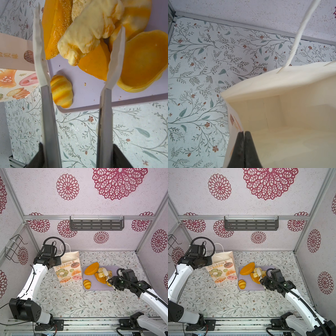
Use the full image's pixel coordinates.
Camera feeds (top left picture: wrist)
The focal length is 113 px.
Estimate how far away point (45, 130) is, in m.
0.077
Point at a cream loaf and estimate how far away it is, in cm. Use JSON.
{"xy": [91, 27], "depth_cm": 15.2}
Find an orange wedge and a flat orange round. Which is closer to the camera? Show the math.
Orange wedge: at (94, 64), depth ≈ 19.8 cm
Flat orange round: at (147, 57), depth ≈ 15.9 cm
Compare the depths: 15.9 < 19.8
Answer: flat orange round
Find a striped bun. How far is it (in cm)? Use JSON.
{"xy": [136, 9], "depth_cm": 17.0}
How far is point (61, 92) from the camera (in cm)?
28.5
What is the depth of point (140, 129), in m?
0.215
